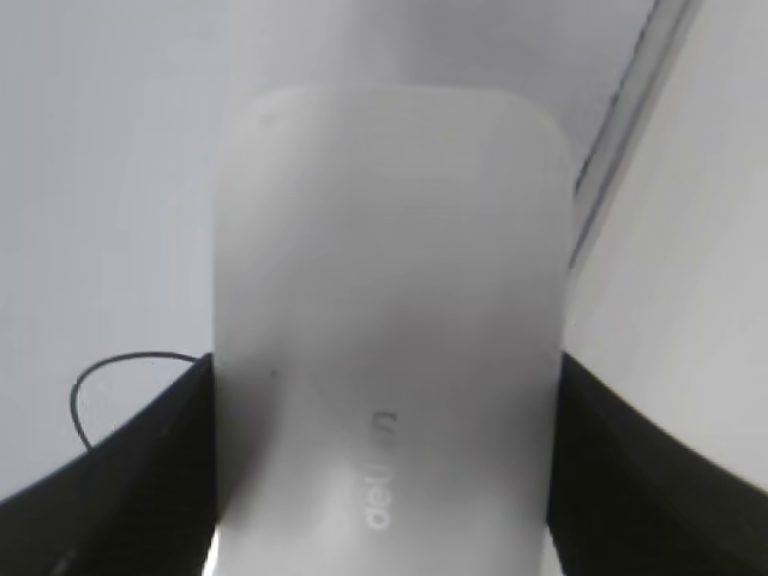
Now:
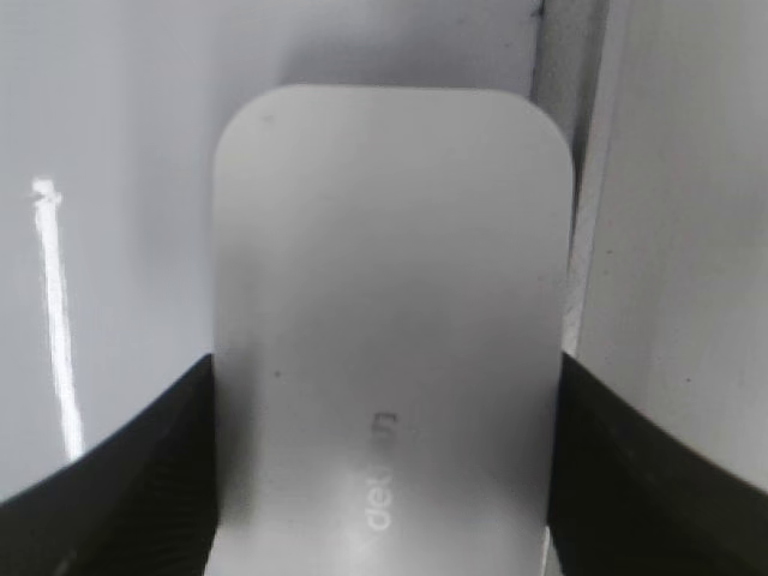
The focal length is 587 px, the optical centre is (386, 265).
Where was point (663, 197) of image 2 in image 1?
[635, 205]
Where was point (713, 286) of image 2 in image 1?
[648, 258]
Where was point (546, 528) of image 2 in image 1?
on the gripper
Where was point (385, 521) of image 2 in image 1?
moved
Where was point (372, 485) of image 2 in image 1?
moved
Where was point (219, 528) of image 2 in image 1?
moved
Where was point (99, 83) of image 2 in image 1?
[372, 68]
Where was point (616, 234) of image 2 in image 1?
[608, 219]
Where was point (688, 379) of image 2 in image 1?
[624, 306]
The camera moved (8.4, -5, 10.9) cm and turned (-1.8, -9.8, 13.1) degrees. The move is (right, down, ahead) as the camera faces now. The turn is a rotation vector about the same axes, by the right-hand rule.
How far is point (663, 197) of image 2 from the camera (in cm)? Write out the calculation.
Match in image 1: (635, 205)
Lens distortion: small
Corrected for the turn = (635, 205) rotated by (1.8, 9.8, -13.1) degrees = (740, 107)
Shift in y = 107 - 197 = -90 px
Pixels from centre = 107 - 265 = -158 px
Depth = (focal length * move down - pixels from centre * move ahead) / shift = (587 * (-5) - (-158) * 10.9) / (-90) = (-2935 - (-1722.2)) / (-90) = -1212.8 / (-90) = 13.5 cm
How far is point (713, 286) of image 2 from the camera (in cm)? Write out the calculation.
Match in image 1: (648, 258)
Lens distortion: small
Corrected for the turn = (648, 258) rotated by (1.8, 9.8, -13.1) degrees = (768, 161)
Shift in y = 161 - 286 = -125 px
Pixels from centre = 161 - 265 = -104 px
Depth = (focal length * move down - pixels from centre * move ahead) / shift = (587 * (-5) - (-104) * 10.9) / (-125) = (-2935 - (-1133.6)) / (-125) = -1801.4 / (-125) = 14.4 cm
